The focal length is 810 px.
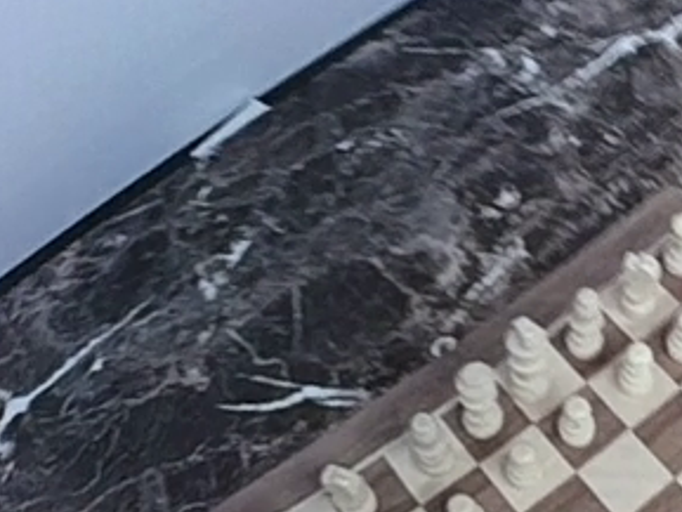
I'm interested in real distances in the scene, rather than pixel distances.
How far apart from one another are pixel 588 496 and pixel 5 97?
38.8cm

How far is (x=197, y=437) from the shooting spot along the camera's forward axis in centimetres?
40.8

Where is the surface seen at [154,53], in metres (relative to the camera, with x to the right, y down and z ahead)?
(-0.119, -0.130, 0.500)

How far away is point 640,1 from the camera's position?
1.696 ft

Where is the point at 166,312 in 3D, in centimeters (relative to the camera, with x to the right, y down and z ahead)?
(-10.0, 3.3, 45.8)

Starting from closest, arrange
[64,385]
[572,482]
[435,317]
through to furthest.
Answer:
[572,482] < [435,317] < [64,385]

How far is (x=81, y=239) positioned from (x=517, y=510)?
12.88 inches

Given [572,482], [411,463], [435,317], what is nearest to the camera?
[572,482]

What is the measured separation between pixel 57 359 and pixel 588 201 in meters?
0.319

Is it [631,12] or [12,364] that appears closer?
[12,364]

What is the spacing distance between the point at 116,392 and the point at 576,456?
9.78 inches

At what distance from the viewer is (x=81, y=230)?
53.1 cm

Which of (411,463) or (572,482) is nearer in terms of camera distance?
(572,482)

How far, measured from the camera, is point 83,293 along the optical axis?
18.98 inches

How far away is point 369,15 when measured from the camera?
23.02 inches

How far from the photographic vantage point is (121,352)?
44.9cm

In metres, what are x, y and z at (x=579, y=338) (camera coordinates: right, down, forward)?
(0.106, 0.037, 0.348)

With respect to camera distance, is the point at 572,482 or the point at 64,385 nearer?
the point at 572,482

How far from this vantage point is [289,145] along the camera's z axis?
0.511 metres

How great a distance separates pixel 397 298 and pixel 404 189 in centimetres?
7.3

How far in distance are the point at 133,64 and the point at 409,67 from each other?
18.1cm

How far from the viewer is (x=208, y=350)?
437mm

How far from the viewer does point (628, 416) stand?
33.5 cm
